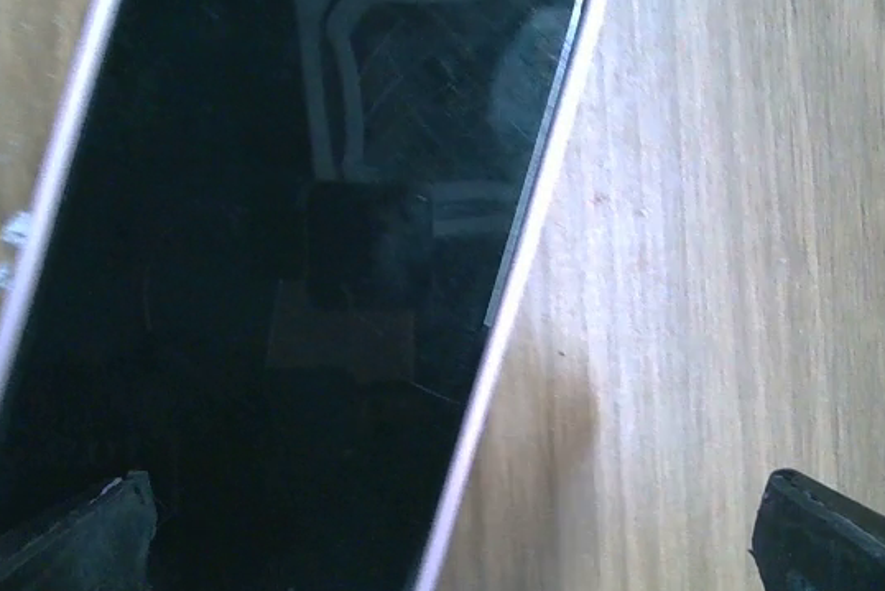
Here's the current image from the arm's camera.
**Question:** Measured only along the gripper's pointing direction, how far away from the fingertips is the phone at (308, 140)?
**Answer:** Approx. 0.035 m

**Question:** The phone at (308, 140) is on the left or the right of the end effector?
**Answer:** Left

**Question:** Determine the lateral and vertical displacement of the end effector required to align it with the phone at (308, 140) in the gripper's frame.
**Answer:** Left by 0.024 m, up by 0.047 m

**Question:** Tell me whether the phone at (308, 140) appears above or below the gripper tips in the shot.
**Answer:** Above

